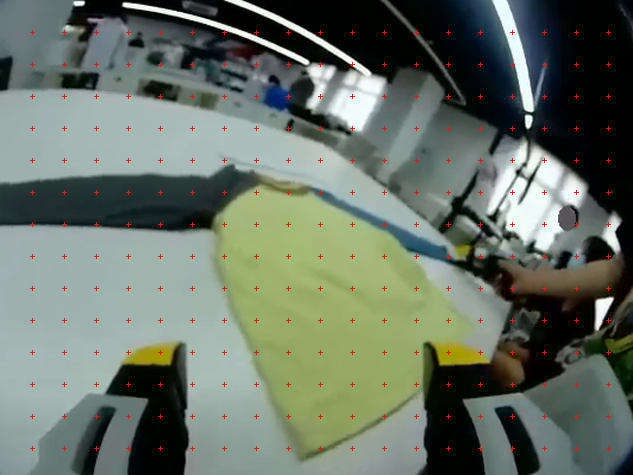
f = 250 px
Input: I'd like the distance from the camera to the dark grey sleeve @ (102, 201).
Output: 205 mm.
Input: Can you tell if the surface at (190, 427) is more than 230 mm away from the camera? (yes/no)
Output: No.
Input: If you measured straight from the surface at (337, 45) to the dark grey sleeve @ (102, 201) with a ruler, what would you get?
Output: 5827 mm.
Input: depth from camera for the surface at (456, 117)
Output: 4033 mm.
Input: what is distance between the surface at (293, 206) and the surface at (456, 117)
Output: 5137 mm.
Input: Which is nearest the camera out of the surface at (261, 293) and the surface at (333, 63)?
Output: The surface at (261, 293).
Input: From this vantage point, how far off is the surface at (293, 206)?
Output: 420 mm.
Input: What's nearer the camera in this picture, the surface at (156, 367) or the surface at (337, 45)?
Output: The surface at (156, 367).
